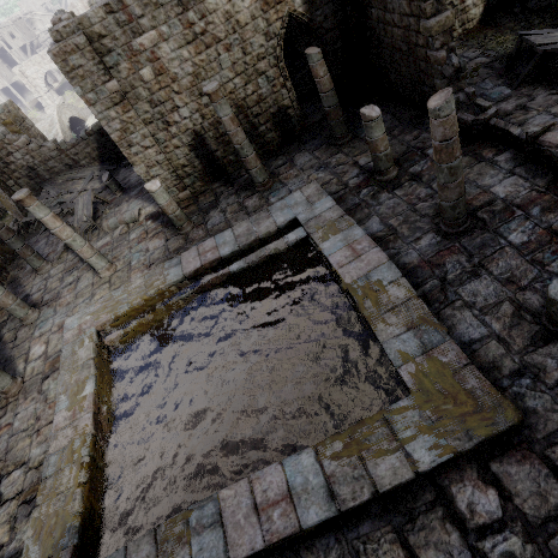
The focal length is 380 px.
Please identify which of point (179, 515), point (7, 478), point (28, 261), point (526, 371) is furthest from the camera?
point (28, 261)

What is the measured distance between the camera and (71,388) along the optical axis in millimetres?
11295

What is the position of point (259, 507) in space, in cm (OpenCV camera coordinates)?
(-32, 400, 661)

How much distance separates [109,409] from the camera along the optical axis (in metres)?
10.8

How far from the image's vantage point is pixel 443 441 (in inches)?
240

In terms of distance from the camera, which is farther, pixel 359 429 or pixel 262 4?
pixel 262 4

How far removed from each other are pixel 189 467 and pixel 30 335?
9680mm

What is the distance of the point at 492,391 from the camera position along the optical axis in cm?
627

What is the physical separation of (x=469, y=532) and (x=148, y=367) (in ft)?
29.4

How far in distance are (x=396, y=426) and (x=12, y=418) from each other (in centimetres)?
1158

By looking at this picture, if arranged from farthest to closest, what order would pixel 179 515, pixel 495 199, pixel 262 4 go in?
pixel 262 4
pixel 495 199
pixel 179 515

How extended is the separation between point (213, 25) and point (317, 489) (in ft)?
49.0

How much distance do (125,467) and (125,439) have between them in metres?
0.84

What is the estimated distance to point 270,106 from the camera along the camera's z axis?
16106 mm

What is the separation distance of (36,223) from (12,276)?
4.19 meters

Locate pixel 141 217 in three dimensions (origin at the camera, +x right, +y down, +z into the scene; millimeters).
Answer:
(-6065, -2671, 17518)

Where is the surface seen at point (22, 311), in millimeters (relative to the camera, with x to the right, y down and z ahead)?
(-9625, 1263, 15022)

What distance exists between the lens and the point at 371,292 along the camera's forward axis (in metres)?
8.83

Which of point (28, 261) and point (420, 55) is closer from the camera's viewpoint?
point (420, 55)

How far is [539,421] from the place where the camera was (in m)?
6.03

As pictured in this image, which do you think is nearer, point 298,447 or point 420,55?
point 298,447

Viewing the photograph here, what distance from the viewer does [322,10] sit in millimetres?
14583

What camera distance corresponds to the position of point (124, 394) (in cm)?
1111
